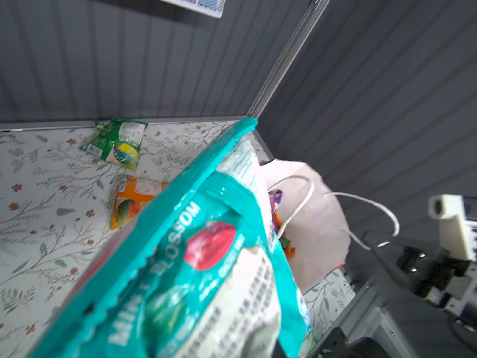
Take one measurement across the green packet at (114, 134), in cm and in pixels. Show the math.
Real span ~ 11.8 cm
Endpoints: (108, 161), (119, 118)
Apparent span = sqrt((119 - 108)**2 + (161 - 118)**2) = 44 px
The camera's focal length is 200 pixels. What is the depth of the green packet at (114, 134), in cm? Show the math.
Distance from the camera = focal length * real span / apparent span = 200 * 11.8 / 44 = 53.6 cm
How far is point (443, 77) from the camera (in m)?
0.44
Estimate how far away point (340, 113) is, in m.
0.62
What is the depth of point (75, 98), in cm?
51.0
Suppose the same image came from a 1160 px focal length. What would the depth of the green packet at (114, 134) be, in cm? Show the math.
Distance from the camera = focal length * real span / apparent span = 1160 * 11.8 / 44 = 311.1 cm
